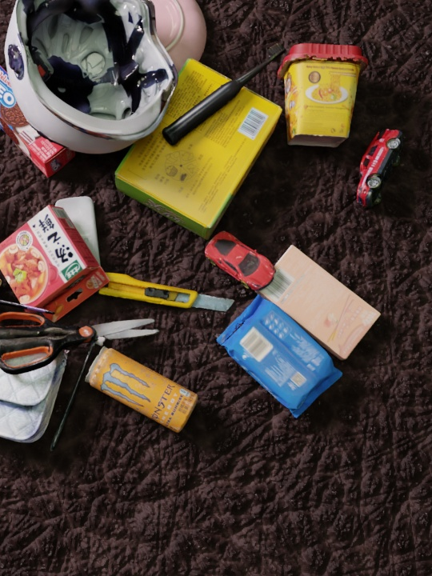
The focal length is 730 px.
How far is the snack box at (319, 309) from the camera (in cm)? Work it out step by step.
Opposite edges: (274, 264), (364, 334)
Real size across the line of sight ≈ 16.0 cm
Size in the image = √((364 - 274)² + (334 - 264)²) = 114 px
Depth = focal length · real size / size in the image = 730 · 16.0 / 114 = 102.5 cm
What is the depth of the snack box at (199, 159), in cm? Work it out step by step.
Opposite edges: (227, 78), (150, 208)
Real size across the line of sight ≈ 21.6 cm
Size in the image = √((227 - 150)² + (208 - 78)²) = 151 px
Depth = focal length · real size / size in the image = 730 · 21.6 / 151 = 104.4 cm
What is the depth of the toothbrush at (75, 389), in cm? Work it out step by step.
Opposite edges: (101, 337), (50, 445)
Real size across the line of sight ≈ 16.3 cm
Size in the image = √((101 - 50)² + (445 - 337)²) = 119 px
Depth = focal length · real size / size in the image = 730 · 16.3 / 119 = 100.0 cm
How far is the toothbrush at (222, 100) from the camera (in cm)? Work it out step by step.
Opposite edges: (165, 140), (283, 47)
Real size across the line of sight ≈ 20.7 cm
Size in the image = √((283 - 165)² + (140 - 47)²) = 150 px
Depth = focal length · real size / size in the image = 730 · 20.7 / 150 = 100.7 cm
